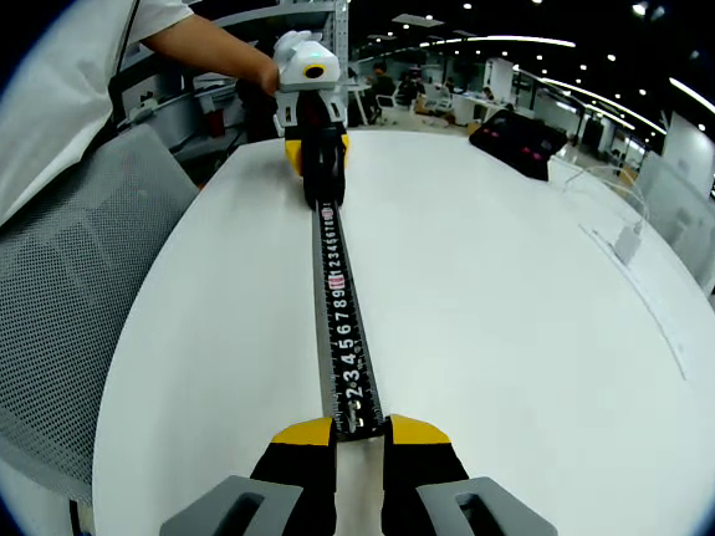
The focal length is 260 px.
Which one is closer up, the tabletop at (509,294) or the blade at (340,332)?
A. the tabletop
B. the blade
B
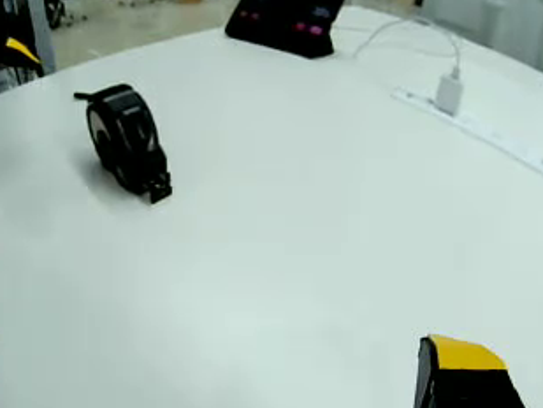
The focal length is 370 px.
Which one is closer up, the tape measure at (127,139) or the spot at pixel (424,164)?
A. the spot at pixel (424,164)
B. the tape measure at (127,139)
B
